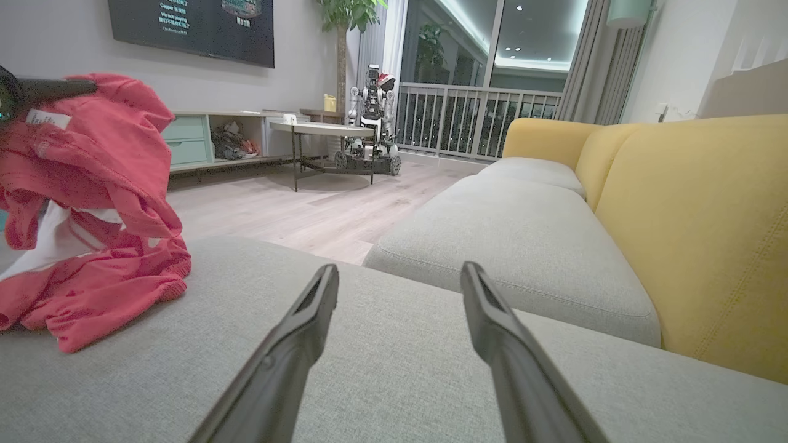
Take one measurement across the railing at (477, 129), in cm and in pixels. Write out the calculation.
True size ≈ 83.7 cm
Opposite edges: (475, 158), (480, 87)
Apparent size = √((480 − 475)² + (158 − 87)²) = 71 px
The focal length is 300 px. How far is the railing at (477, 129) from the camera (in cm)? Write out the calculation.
Depth = focal length × true size ÷ apparent size = 300 × 83.7 ÷ 71 = 353.7 cm
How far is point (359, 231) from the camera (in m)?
1.631
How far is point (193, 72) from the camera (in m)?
2.184
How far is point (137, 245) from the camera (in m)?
0.377
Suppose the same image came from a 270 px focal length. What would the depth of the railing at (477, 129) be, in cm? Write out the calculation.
Depth = focal length × true size ÷ apparent size = 270 × 83.7 ÷ 71 = 318.3 cm
